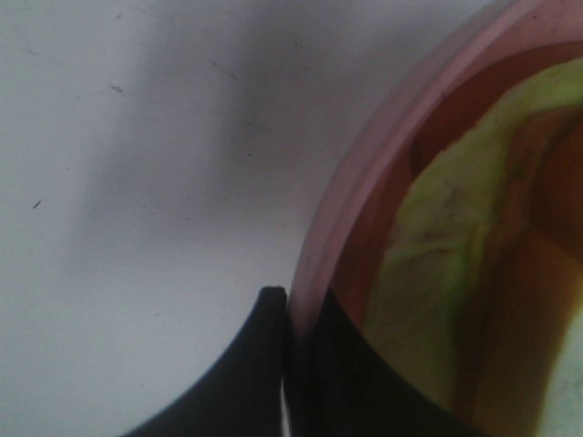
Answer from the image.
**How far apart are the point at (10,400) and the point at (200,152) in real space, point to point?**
5.3 inches

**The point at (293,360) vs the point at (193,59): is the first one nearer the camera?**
yes

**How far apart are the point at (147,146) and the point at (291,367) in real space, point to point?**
4.7 inches

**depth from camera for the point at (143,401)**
8.6 inches

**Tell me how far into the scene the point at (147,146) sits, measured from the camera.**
7.3 inches

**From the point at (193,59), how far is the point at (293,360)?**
5.1 inches

